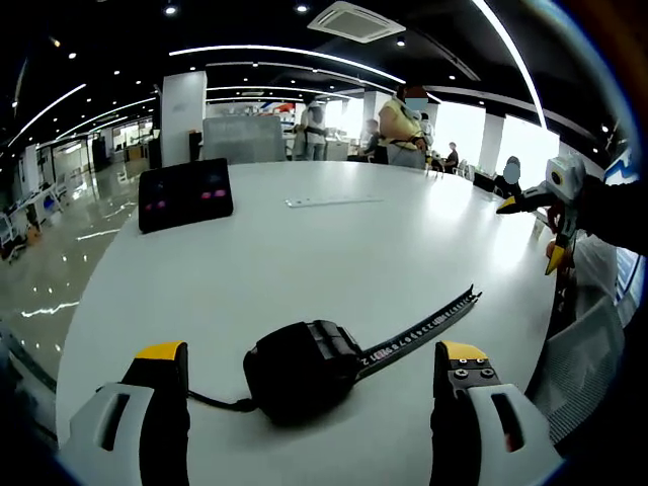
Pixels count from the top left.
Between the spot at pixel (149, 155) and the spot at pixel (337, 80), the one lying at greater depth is the spot at pixel (337, 80).
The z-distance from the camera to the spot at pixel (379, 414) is 14.3 centimetres.
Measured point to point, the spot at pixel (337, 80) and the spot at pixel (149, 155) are 546.9 centimetres apart.
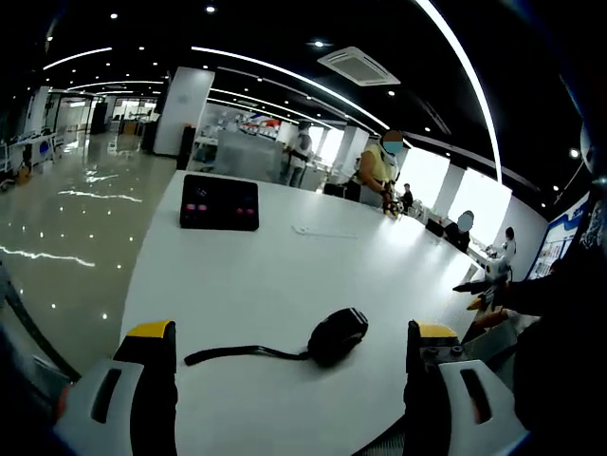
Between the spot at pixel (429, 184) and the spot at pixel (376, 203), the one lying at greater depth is the spot at pixel (429, 184).
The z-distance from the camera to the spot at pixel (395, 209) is 155.4 centimetres.
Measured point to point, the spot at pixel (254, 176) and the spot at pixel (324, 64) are 232.8 centimetres apart.
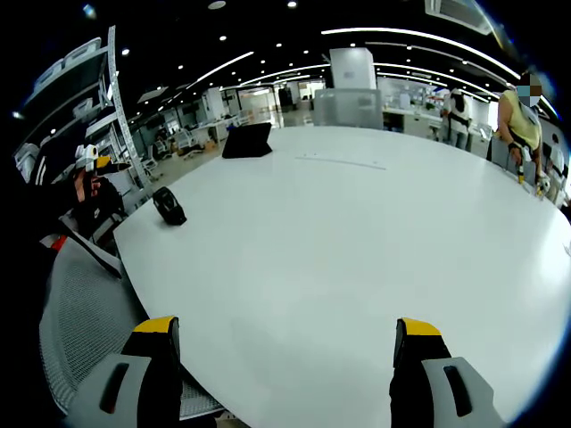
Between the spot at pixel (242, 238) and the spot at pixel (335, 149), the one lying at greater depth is the spot at pixel (335, 149).
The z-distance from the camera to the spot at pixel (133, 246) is 35.8 centimetres.
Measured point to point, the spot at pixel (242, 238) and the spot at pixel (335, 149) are 46.0 centimetres apart.
